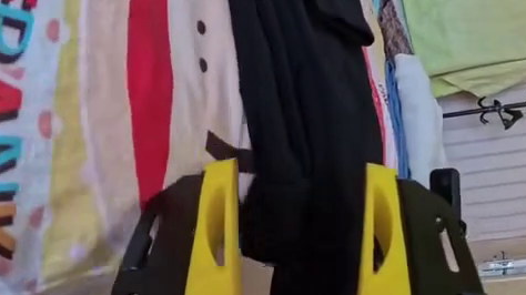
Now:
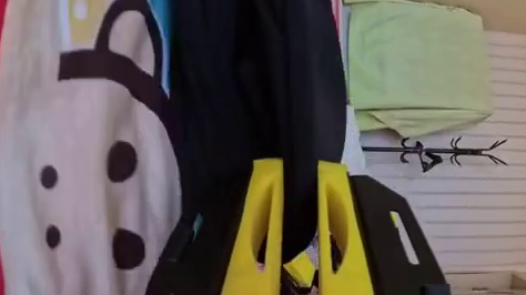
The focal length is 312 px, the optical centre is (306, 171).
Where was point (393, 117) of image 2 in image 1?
[465, 78]
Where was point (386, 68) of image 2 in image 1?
[447, 30]
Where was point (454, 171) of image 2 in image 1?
out of view
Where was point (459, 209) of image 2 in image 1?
out of view
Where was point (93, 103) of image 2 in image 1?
out of view
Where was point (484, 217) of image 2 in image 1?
out of view
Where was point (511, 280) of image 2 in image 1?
out of view
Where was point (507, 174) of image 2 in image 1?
out of view
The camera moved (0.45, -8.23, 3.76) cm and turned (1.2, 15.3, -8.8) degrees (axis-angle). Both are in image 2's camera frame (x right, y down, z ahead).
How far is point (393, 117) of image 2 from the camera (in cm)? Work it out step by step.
Same point in image 1: (465, 78)
Lens distortion: too large to triangulate
Depth ≈ 211.5 cm
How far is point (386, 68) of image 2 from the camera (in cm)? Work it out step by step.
Same point in image 1: (447, 30)
Lens distortion: too large to triangulate
Depth ≈ 201.1 cm
